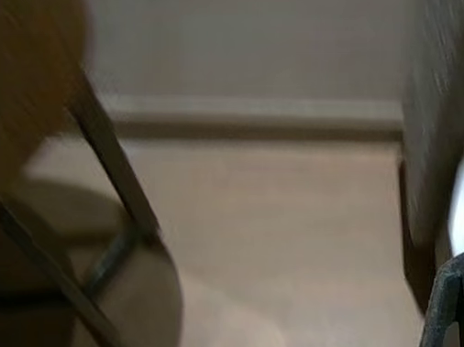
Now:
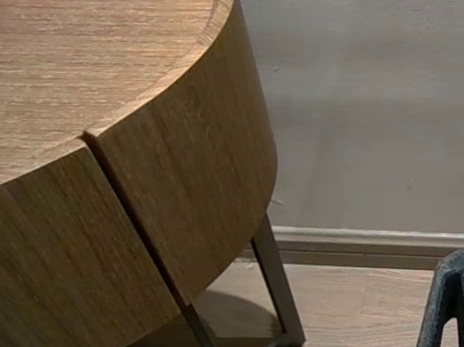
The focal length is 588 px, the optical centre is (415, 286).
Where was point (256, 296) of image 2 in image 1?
[95, 183]
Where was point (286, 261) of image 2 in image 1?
[126, 143]
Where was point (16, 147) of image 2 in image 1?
out of view
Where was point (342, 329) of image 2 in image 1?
[201, 215]
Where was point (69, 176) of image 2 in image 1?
out of view
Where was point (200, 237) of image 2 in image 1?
out of view
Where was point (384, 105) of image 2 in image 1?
out of view
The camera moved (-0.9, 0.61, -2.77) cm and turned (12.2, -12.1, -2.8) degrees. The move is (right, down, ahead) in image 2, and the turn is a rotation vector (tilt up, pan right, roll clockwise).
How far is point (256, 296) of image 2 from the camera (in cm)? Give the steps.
Match in image 1: (95, 183)
Lens distortion: small
Corrected for the turn = (95, 183) rotated by (-12.2, 12.1, 2.8) degrees = (247, 302)
Disparity in x = 247 − 256 = -9 px, too small to triangulate
Depth by eye ≈ 99.0 cm
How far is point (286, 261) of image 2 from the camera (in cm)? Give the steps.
Match in image 1: (126, 143)
Lens distortion: small
Corrected for the turn = (126, 143) rotated by (-12.2, 12.1, 2.8) degrees = (277, 267)
Disparity in x = 277 − 286 = -9 px, too small to triangulate
Depth by eye ≈ 100.9 cm
